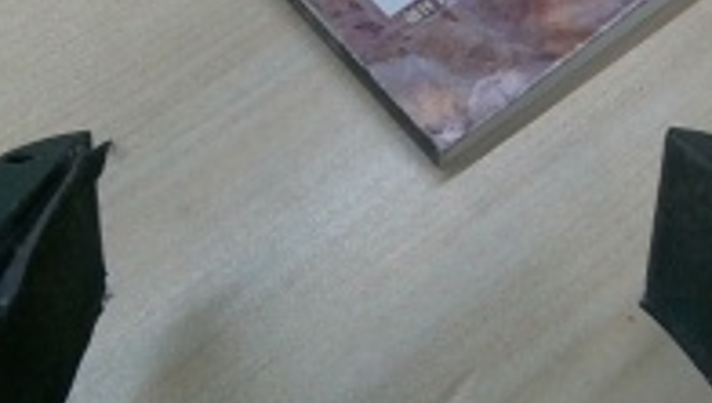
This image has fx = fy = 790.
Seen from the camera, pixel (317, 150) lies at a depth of 5.2 inches.
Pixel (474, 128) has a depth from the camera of 4.9 inches.
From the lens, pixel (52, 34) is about 5.6 inches away.
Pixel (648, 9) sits 5.3 inches from the camera.
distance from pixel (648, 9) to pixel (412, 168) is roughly 1.9 inches
